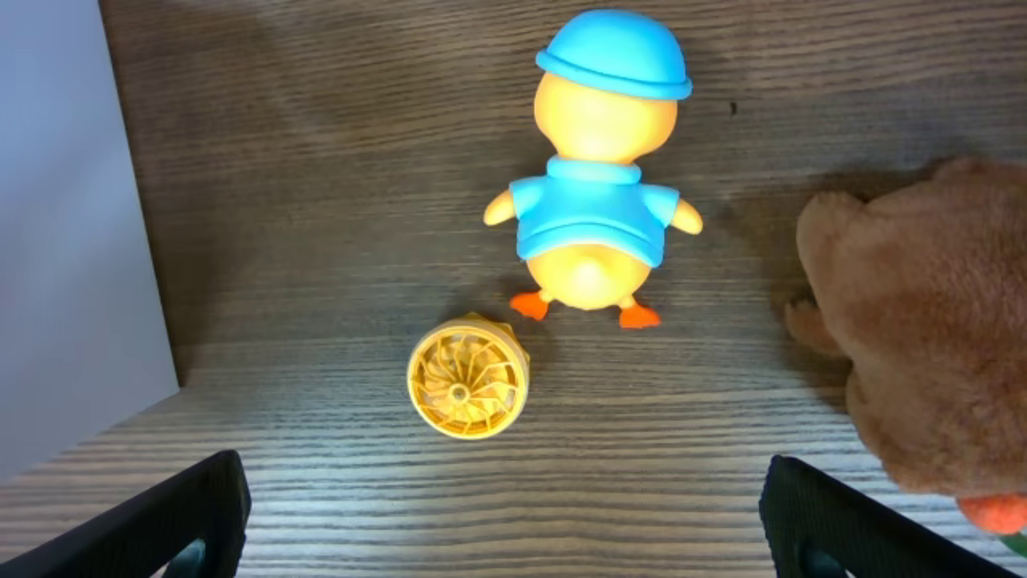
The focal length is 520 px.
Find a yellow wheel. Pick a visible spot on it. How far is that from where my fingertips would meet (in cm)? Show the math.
Where the fingertips would meet: pixel (507, 478), depth ≈ 9.5 cm
Yellow wheel: pixel (467, 381), depth ≈ 21.6 cm
Ahead = object depth - fingertip depth = 21.6 - 9.5 = 12.1 cm
Right of the fingertips ≈ -1.7 cm
Down from the fingertips ≈ 0.4 cm
Straight-line distance = √(ahead² + right² + down²) = √(12.1² + (-1.7)² + 0.4²) = 12.2 cm
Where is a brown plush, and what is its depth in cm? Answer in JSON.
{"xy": [931, 339], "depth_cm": 14.9}
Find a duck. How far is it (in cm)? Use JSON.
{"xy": [594, 211], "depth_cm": 17.8}
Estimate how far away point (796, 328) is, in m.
0.212
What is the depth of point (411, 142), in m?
0.224
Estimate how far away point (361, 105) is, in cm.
22.4
